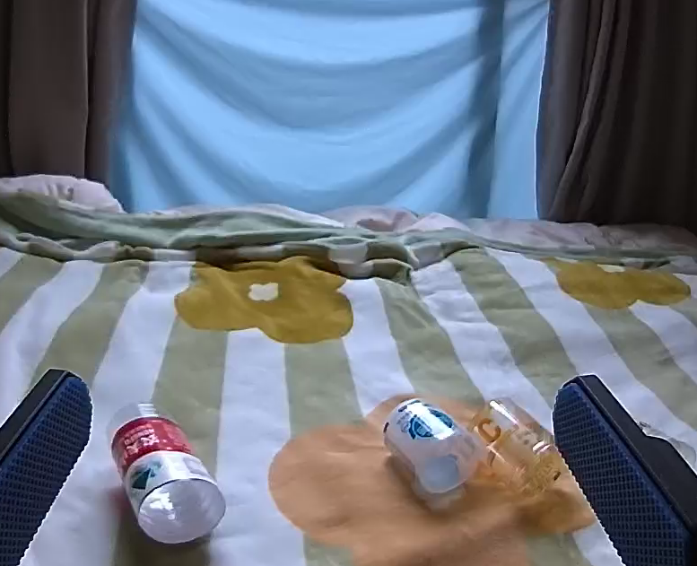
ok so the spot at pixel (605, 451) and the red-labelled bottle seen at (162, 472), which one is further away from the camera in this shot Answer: The red-labelled bottle seen at (162, 472) is further away.
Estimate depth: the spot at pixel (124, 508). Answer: Roughly 37.9 centimeters from the viewpoint.
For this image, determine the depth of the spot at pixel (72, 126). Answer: Roughly 93.8 centimeters from the viewpoint.
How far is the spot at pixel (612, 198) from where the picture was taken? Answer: Maybe 126.5 centimeters.
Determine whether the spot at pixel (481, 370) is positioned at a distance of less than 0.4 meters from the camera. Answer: No.
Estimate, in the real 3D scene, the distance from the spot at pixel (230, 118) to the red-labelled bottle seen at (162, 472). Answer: I get 98.1 centimeters.
